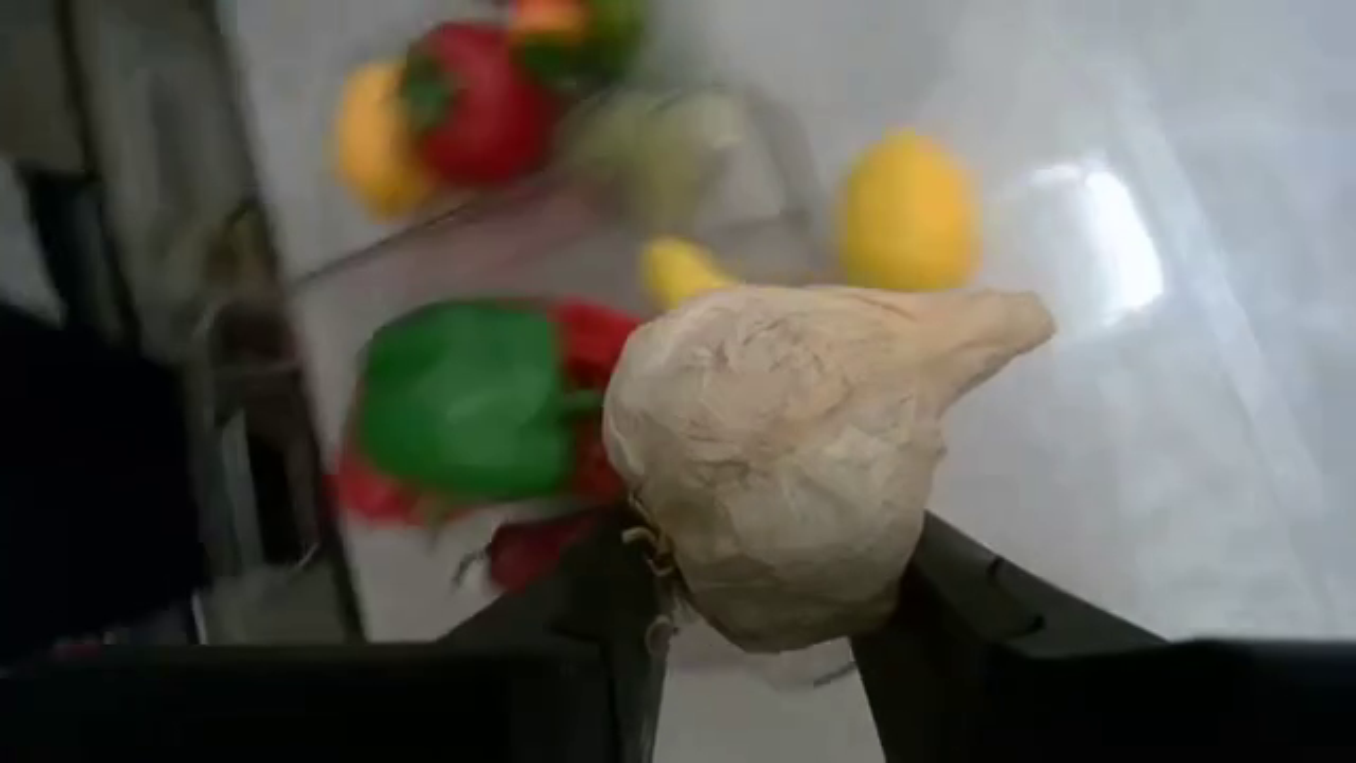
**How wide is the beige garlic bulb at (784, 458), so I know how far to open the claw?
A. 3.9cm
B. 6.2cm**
A.

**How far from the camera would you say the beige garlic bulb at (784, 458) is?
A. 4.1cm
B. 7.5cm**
B.

